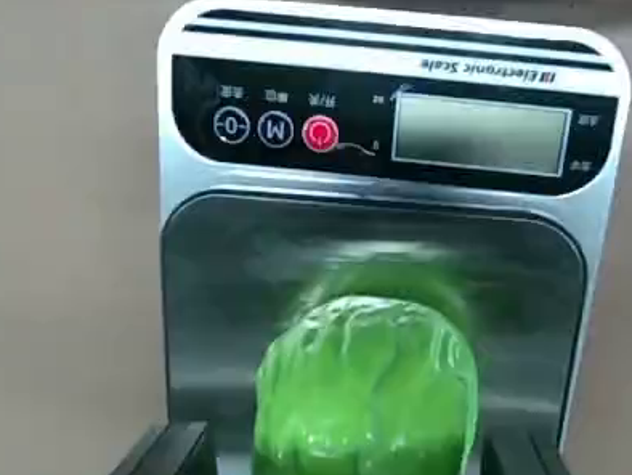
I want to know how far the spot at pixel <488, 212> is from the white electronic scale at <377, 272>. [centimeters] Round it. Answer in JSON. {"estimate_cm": 4}
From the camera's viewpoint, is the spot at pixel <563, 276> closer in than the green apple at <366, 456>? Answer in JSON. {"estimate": false}
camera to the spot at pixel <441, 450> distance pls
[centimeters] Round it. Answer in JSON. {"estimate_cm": 15}
